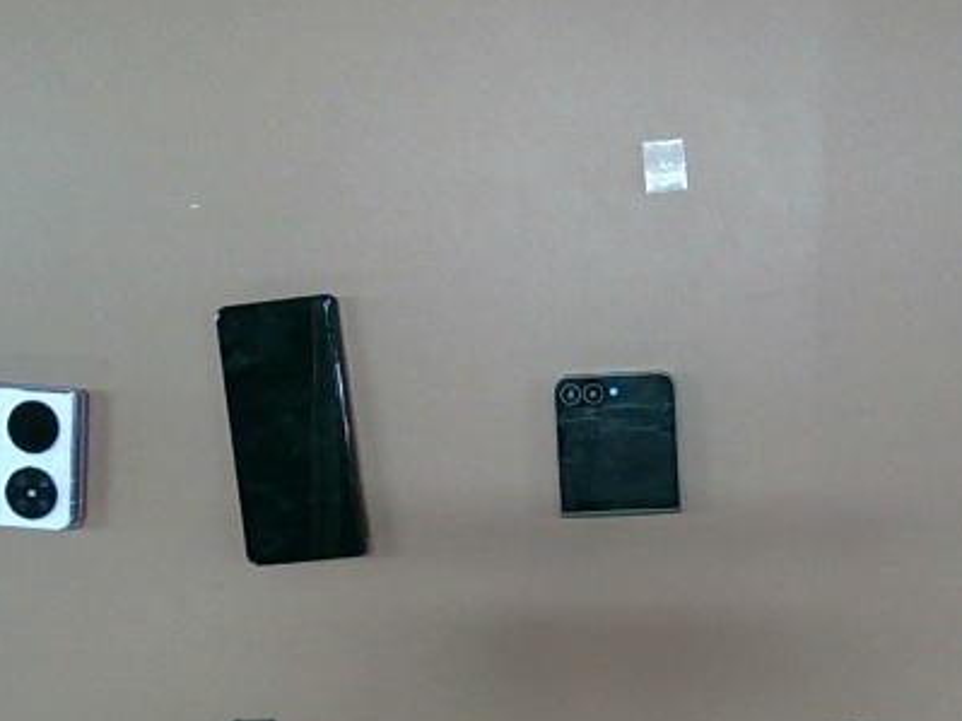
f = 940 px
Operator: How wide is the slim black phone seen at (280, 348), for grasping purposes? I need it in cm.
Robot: 7.4 centimeters
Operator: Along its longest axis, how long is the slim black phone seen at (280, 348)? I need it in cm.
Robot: 15.6 centimeters
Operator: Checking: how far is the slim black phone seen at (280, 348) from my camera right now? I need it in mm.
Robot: 553 millimeters
